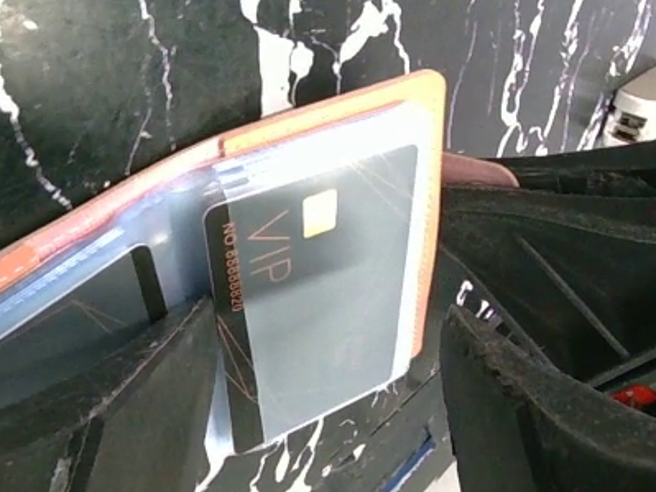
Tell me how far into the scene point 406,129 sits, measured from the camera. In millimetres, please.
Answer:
Approx. 145 millimetres
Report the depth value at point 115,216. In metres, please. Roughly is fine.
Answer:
Approx. 0.12 metres
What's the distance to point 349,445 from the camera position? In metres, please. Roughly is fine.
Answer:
Approx. 0.28 metres
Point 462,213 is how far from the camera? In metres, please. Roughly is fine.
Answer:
Approx. 0.19 metres
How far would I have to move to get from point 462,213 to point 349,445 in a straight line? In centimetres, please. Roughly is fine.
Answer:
Approx. 14 centimetres
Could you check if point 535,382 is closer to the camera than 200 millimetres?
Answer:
Yep
